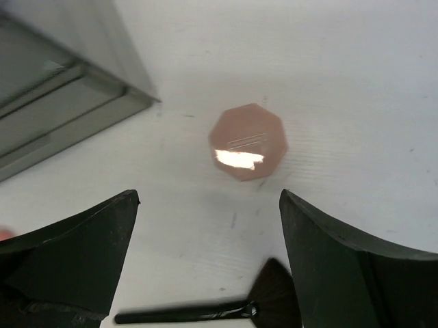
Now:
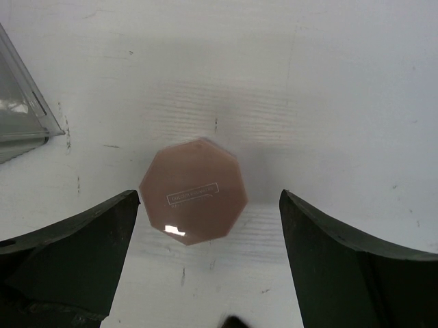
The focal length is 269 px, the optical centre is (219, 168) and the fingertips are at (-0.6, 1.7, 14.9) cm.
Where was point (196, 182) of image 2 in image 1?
[250, 132]
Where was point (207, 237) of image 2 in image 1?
[256, 175]
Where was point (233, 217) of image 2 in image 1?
[277, 160]
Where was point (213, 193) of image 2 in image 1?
[262, 140]
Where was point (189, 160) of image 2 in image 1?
[245, 116]
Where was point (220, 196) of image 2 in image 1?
[267, 143]
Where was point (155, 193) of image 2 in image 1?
[220, 140]
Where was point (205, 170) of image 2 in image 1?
[257, 124]
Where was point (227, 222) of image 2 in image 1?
[272, 164]
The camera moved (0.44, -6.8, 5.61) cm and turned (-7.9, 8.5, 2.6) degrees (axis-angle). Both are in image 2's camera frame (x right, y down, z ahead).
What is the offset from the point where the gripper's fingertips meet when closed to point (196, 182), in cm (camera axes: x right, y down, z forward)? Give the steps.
Same point in image 1: (250, 132)
Lens distortion: small
Corrected for the turn = (250, 132) rotated by (7.9, -8.5, -2.6) degrees = (208, 93)
Disparity in y = 93 - 182 = -89 px
Pixels from centre = 93 - 168 = -75 px
Depth = (focal length * move down - pixels from centre * move ahead) / disparity = (269 * (-6.8) - (-75) * 5.61) / (-89) = (-1829.2 - (-420.75)) / (-89) = -1408.45 / (-89) = 15.8 cm
Right of the camera = (x - centre x) * depth / focal length = (196 - 219) * 15.8 / 269 = -1.4 cm
Down from the camera = (y - centre y) * depth / focal length = (182 - 168) * 15.8 / 269 = 0.8 cm
From the fingertips = (right, down, depth) - fingertips = (-1.4, 0.8, 15.8) - (-0.6, 1.7, 14.9) = (-0.8, -0.9, 0.9) cm
Would closing now pinch that exact spot? maybe
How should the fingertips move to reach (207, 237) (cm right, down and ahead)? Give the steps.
Same point in image 1: (256, 175)
Lens distortion: small
Corrected for the turn = (256, 175) rotated by (7.9, -8.5, -2.6) degrees = (215, 137)
Disparity in y = 137 - 237 = -100 px
Pixels from centre = 137 - 168 = -31 px
Depth = (focal length * move down - pixels from centre * move ahead) / disparity = (269 * (-6.8) - (-31) * 5.61) / (-100) = (-1829.2 - (-173.91)) / (-100) = -1655.29 / (-100) = 16.6 cm
Right of the camera = (x - centre x) * depth / focal length = (207 - 219) * 16.6 / 269 = -0.7 cm
Down from the camera = (y - centre y) * depth / focal length = (237 - 168) * 16.6 / 269 = 4.3 cm
From the fingertips = (right, down, depth) - fingertips = (-0.7, 4.3, 16.6) - (-0.6, 1.7, 14.9) = (-0.1, 2.6, 1.7) cm
Would closing now pinch that exact spot? no
